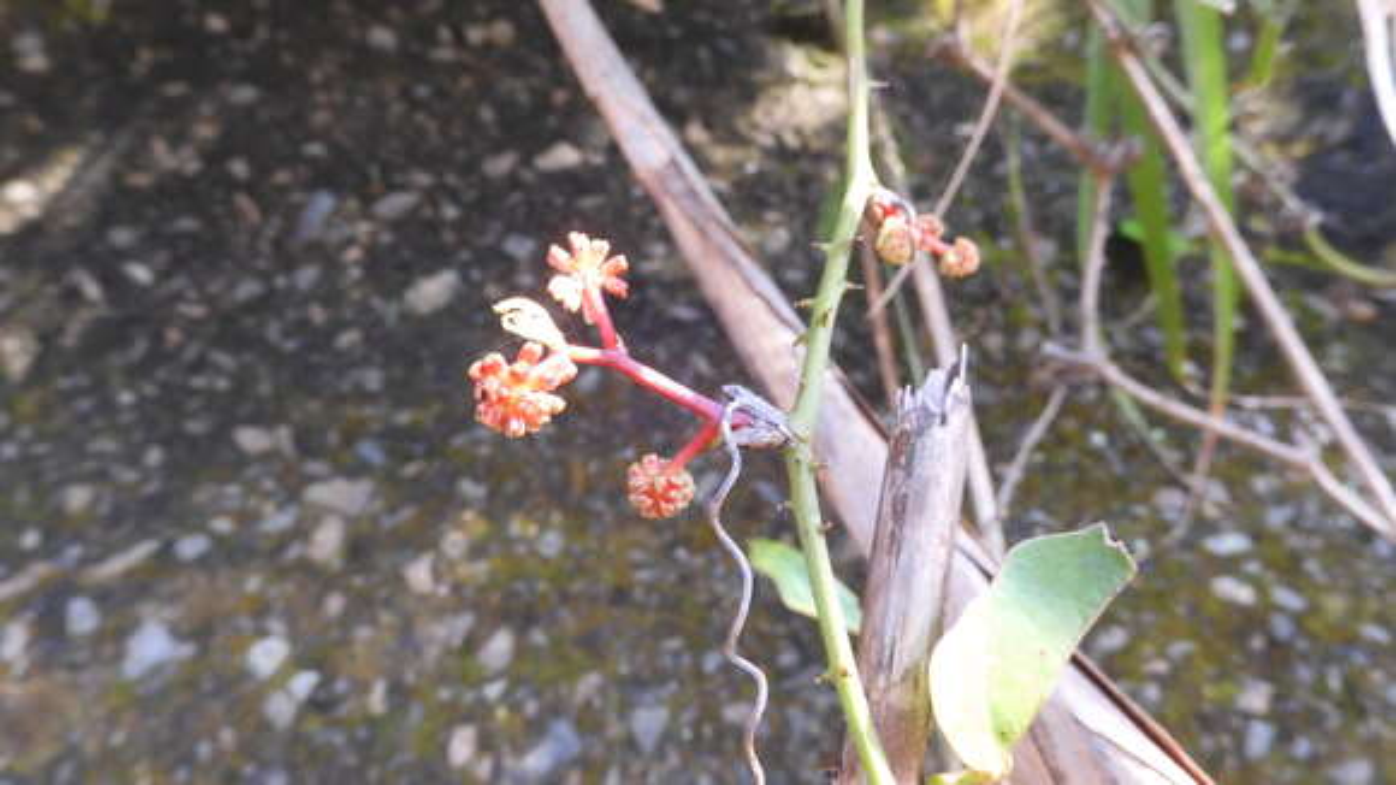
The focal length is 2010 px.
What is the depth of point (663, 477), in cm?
27.9
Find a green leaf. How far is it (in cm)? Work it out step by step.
Location: (1021, 641)
Endpoints: (951, 745), (1101, 523)
Size in pixels = sqrt((1101 - 951)^2 + (745 - 523)^2) = 268 px
True size: about 3.7 cm
Distance = focal length * true size / size in pixels = 2010 * 3.7 / 268 = 27.8 cm
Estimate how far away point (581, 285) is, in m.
0.289
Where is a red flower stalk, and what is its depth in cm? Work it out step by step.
Location: (537, 374)
Endpoints: (513, 297), (691, 499)
Size in pixels = sqrt((691 - 513)^2 + (499 - 297)^2) = 269 px
True size: about 3.7 cm
Distance = focal length * true size / size in pixels = 2010 * 3.7 / 269 = 27.6 cm
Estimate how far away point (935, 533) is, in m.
0.286
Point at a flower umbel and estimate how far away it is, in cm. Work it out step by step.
Location: (521, 388)
Endpoints: (475, 410), (576, 367)
Size in pixels = sqrt((576 - 475)^2 + (410 - 367)^2) = 110 px
True size: about 1.5 cm
Distance = focal length * true size / size in pixels = 2010 * 1.5 / 110 = 27.4 cm
